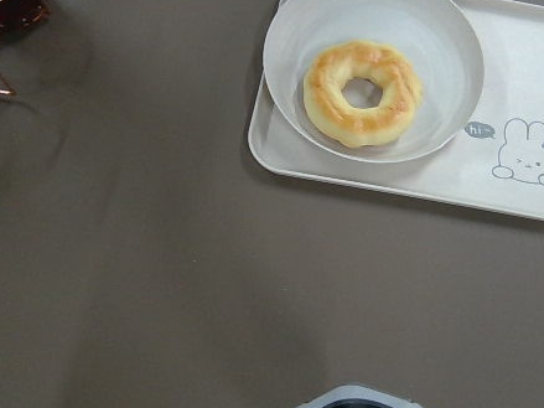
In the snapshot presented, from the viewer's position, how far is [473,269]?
468 millimetres

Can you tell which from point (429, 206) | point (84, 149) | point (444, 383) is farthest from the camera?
point (84, 149)

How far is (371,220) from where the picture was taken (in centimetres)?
48.7

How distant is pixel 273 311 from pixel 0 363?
212mm

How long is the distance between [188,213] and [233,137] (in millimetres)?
80

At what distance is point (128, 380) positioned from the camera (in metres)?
0.455

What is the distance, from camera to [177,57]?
0.551 metres

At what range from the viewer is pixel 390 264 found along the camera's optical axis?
0.474 meters

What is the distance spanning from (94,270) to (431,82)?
340mm

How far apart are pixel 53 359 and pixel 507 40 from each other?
0.490 metres

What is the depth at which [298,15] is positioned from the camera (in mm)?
539

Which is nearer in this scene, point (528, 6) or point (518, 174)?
point (518, 174)

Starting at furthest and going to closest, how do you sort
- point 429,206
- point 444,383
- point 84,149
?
point 84,149, point 429,206, point 444,383

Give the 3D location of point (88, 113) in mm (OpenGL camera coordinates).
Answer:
(-166, 82, -535)

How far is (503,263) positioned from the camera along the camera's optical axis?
0.469 meters

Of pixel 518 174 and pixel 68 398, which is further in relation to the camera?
pixel 518 174

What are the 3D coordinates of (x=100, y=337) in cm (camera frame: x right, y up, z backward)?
(-13.3, -10.4, -46.7)

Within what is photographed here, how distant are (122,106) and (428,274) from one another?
1.019 ft

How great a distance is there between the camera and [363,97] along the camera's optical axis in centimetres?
51.8

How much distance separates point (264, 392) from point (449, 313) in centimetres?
15.8

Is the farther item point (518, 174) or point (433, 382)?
point (518, 174)

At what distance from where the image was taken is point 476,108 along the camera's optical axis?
0.517 meters

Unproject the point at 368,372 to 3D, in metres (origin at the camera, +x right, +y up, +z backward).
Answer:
(0.075, -0.130, -0.446)
